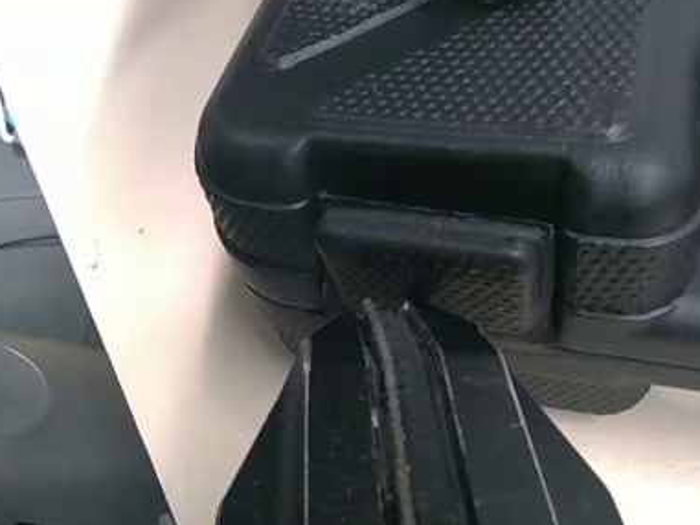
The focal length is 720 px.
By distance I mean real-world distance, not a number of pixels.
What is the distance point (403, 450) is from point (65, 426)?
305 mm

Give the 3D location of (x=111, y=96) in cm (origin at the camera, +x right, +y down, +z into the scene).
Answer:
(-7.3, -5.1, 21.8)

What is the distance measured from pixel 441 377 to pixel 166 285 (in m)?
0.11

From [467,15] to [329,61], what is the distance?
0.02 meters

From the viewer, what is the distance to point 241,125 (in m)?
0.10

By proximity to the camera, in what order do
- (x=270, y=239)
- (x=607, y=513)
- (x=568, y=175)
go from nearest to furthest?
1. (x=607, y=513)
2. (x=568, y=175)
3. (x=270, y=239)

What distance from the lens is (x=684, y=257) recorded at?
9.3cm

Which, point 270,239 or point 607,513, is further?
point 270,239

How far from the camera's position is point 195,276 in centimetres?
16.7

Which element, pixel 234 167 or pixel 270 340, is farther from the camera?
pixel 270 340

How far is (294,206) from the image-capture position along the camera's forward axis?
103 mm

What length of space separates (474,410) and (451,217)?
3.6 cm

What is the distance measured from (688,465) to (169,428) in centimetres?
9.4

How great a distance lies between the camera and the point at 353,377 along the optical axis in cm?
7.3

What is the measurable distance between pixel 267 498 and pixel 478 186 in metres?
0.05

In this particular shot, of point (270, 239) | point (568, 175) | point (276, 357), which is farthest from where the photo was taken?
point (276, 357)

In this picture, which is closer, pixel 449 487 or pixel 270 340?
pixel 449 487

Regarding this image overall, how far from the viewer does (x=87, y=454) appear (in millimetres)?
329

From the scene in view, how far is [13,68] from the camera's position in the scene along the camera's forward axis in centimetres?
23.7

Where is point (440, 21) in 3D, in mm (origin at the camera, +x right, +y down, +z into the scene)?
(13, -35, 105)

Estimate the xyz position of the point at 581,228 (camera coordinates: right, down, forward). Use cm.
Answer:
(2.9, -0.4, 9.1)

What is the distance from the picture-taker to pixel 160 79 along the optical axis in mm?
218

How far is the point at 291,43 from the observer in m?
0.11
